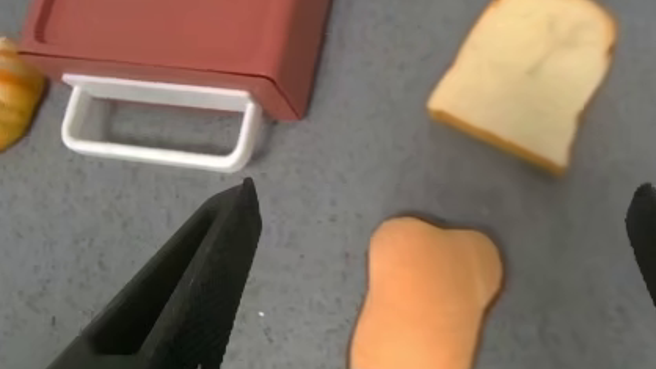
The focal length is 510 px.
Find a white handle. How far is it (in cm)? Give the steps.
Pixel: (91, 88)
Endpoints: (156, 162), (164, 84)
Apparent size = √((164 − 156)² + (162 − 84)²) = 78 px
True size ≈ 5.7 cm
Depth = focal length × true size ÷ apparent size = 510 × 5.7 ÷ 78 = 37.3 cm
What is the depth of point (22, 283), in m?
0.405
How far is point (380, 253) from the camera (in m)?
0.357
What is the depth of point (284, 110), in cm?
38.2
